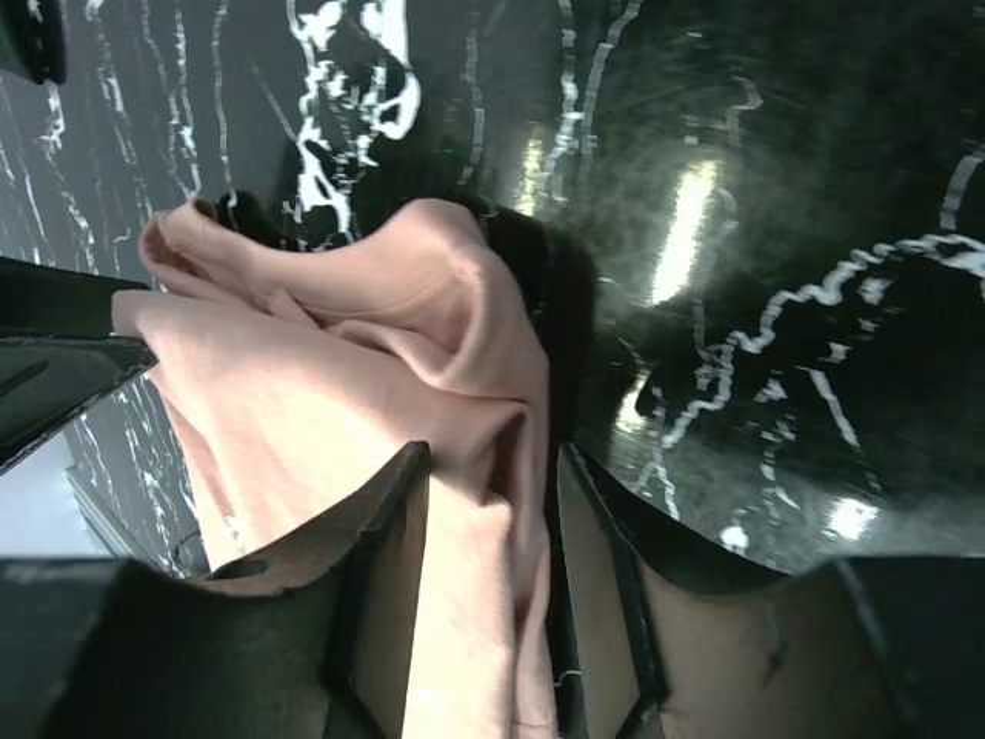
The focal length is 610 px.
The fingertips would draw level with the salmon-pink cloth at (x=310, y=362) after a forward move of 4.0 centimeters.
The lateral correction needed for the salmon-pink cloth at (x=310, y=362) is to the left.
